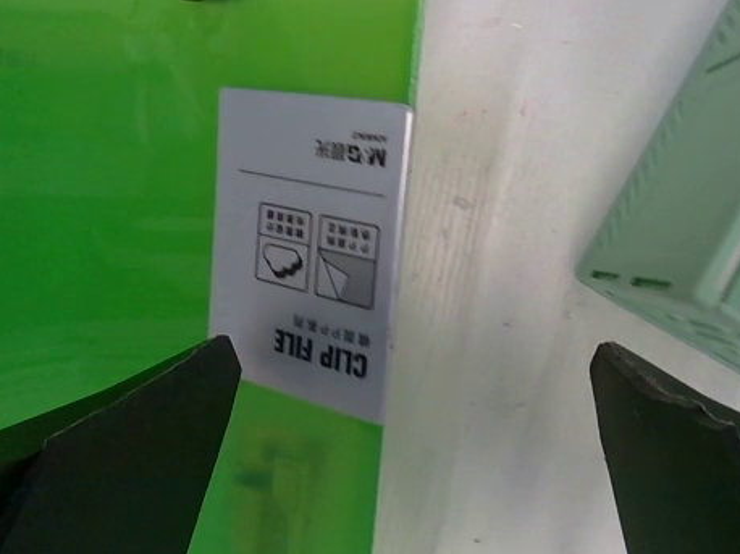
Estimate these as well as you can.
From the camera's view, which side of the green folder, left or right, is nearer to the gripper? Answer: Right.
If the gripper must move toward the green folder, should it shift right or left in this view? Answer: Left.
